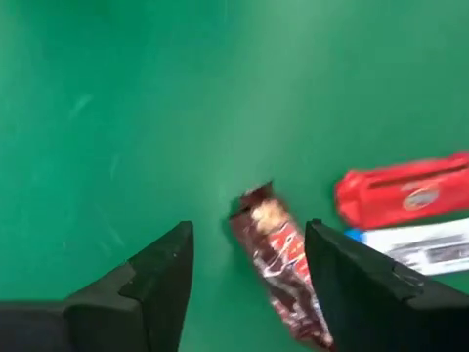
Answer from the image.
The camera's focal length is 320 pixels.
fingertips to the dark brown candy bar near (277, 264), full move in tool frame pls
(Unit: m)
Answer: 0.017 metres to the right; 0.036 metres down; 0.034 metres forward
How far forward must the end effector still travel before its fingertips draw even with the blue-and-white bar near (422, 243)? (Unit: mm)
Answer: 55 millimetres
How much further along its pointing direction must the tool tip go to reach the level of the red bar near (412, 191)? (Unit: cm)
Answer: 6.9 centimetres
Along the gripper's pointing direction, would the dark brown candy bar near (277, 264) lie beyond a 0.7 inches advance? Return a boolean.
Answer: true
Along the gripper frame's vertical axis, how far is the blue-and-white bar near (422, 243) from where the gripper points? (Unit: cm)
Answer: 3.8 centimetres down
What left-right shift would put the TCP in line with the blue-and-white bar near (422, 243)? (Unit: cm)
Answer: 10.1 centimetres to the right
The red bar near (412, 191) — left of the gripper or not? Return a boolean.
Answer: false
